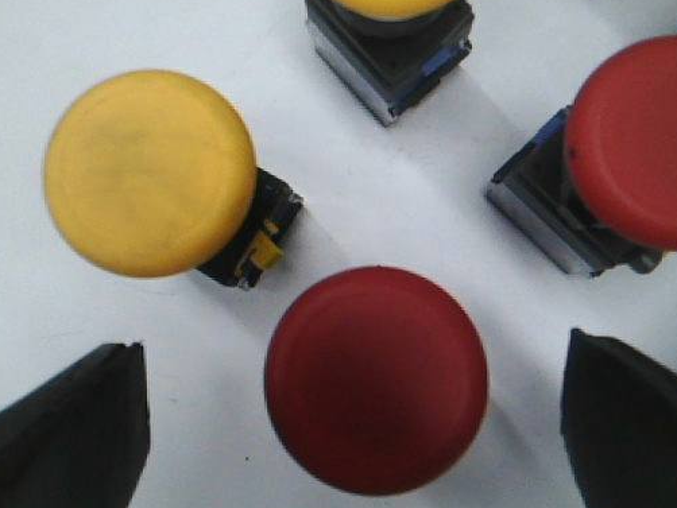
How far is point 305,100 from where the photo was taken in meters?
0.194

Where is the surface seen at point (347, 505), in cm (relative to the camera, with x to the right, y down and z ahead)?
(0.2, 6.9, 18.4)

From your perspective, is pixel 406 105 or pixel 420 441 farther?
pixel 406 105

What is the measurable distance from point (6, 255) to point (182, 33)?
8.3 centimetres

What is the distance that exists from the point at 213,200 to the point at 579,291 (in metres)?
0.115

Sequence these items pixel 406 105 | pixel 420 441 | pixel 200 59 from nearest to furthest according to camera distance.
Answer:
pixel 420 441 < pixel 406 105 < pixel 200 59

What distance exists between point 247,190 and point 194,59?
3.72 inches

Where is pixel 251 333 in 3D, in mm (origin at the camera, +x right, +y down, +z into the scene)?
(-25, 23, 189)

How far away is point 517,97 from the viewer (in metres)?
0.191

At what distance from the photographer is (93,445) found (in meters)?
0.093

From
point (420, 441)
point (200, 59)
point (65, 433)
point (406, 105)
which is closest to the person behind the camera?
point (65, 433)

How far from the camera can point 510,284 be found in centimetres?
18.7

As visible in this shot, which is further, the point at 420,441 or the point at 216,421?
the point at 216,421

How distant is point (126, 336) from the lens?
19.2 centimetres

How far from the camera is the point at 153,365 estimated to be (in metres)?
0.190

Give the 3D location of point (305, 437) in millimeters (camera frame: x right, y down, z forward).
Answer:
(-6, 31, 112)

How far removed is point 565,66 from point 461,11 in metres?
0.052

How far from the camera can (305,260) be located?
19.0cm

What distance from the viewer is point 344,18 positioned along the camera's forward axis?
0.482 ft

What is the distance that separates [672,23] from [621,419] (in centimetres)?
14.2

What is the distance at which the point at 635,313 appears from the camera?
0.184m

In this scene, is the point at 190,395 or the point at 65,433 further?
the point at 190,395

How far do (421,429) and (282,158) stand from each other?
0.344 feet
